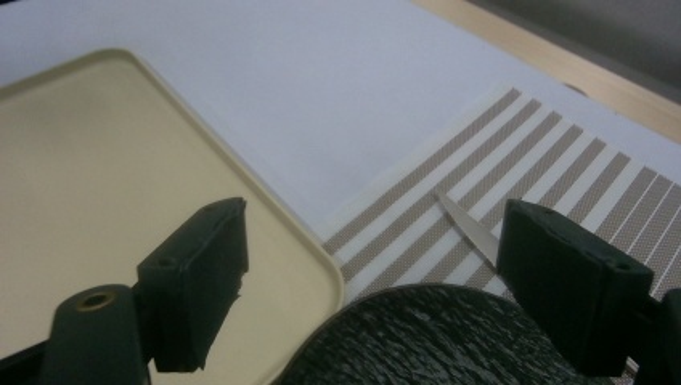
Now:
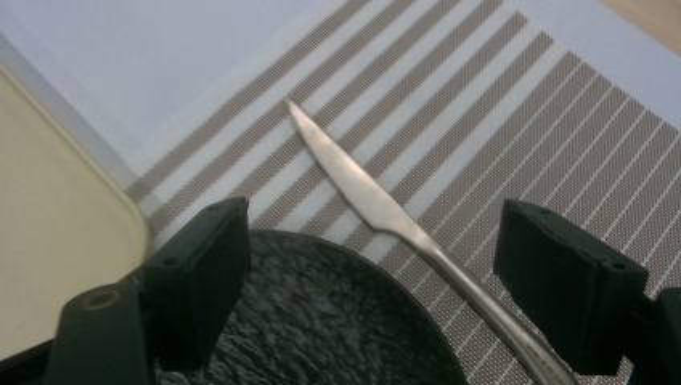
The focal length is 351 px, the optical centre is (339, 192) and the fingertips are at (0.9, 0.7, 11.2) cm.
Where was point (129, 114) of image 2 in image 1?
[314, 195]
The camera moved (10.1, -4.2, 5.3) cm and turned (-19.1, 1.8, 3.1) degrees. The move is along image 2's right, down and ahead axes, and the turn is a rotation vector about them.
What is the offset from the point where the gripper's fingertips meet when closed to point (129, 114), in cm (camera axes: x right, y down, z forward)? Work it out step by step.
Same point in image 1: (314, 195)
Lens distortion: small
With the camera's turn undone = (314, 195) rotated by (19.1, -1.8, -3.1) degrees = (298, 75)
Parallax in x = 298 - 129 = 169 px
Pixels from centre = 298 - 339 = -41 px
Depth = (focal length * move right - pixels from centre * move ahead) / parallax = (351 * 10.1 - (-41) * 5.3) / 169 = (3545.1 - (-217.3)) / 169 = 3762.4 / 169 = 22.3 cm
Right of the camera ≈ -13.5 cm
Down from the camera ≈ -5.0 cm
From the fingertips = (right, down, depth) - fingertips = (-13.5, -5.0, 22.3) - (0.9, 0.7, 11.2) = (-14.4, -5.7, 11.1) cm
Between the fingers? no
